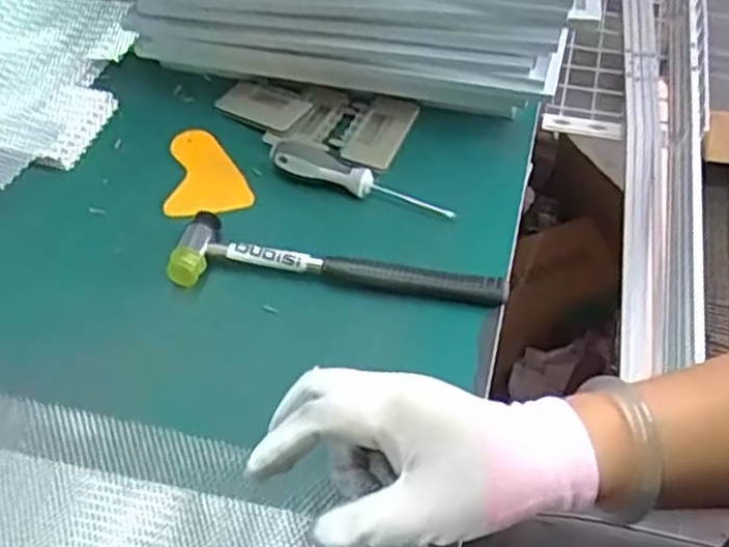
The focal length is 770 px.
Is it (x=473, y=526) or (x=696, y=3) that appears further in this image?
(x=696, y=3)

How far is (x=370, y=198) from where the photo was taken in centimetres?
61.1

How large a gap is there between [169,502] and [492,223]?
350 mm

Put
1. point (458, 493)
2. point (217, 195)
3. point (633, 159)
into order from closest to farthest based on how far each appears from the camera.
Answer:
point (458, 493) → point (217, 195) → point (633, 159)

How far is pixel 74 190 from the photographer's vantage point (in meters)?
0.631

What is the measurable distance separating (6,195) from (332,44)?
0.949 ft

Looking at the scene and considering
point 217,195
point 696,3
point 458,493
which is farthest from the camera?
point 696,3

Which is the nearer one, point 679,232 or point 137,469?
point 137,469

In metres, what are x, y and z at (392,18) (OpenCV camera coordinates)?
(0.021, -0.191, 0.576)

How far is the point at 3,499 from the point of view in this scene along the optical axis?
37.6cm

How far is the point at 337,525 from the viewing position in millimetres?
366

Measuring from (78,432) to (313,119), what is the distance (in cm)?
35.4

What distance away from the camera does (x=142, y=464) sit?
39.1cm

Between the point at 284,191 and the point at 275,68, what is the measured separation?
0.344 ft

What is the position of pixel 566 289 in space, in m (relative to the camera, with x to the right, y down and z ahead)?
(0.329, 0.026, 1.243)

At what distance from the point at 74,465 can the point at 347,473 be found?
0.139 meters

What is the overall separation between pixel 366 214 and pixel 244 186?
104 millimetres

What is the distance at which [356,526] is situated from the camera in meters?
0.364

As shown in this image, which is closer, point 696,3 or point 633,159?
point 633,159

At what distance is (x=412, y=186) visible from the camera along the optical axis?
2.009ft

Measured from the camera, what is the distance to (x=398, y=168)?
25.08 inches

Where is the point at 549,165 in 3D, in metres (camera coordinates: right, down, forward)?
(0.310, -0.181, 1.285)

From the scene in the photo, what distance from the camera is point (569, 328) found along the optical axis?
126.2cm
